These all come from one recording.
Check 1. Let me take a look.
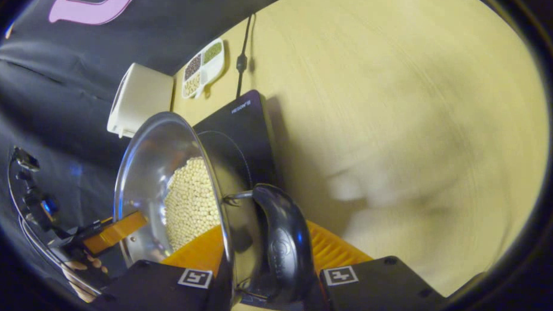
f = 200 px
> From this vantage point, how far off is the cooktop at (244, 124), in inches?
9.3 in
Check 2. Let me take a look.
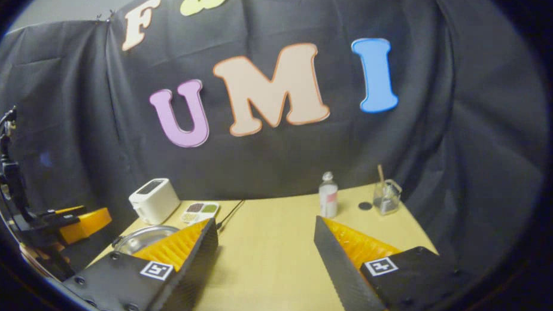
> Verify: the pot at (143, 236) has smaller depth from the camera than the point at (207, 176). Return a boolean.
true
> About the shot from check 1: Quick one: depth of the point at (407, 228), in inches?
6.5 in
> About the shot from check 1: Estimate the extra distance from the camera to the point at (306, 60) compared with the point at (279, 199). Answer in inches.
6.8 in
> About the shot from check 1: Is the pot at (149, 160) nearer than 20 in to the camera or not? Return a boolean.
true
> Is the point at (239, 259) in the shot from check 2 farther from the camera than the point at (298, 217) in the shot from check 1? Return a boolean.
true
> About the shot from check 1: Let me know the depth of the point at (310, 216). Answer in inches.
9.1 in
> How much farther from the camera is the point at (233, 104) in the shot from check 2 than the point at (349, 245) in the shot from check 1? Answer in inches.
21.8 in
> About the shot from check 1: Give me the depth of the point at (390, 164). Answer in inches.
7.5 in
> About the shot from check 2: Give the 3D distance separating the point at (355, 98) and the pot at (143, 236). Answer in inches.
35.2 in
